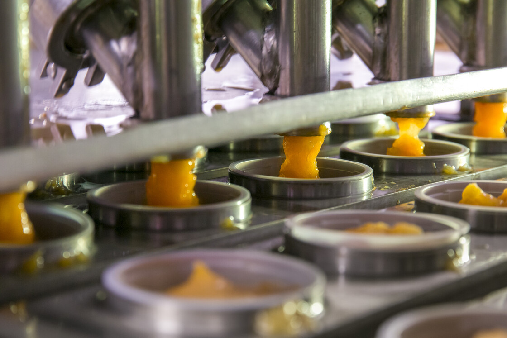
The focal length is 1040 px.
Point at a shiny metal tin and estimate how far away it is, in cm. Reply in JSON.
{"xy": [376, 248], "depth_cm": 47.8}
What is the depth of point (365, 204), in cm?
61.8
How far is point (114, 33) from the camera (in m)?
0.547
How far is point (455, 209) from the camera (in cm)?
56.9
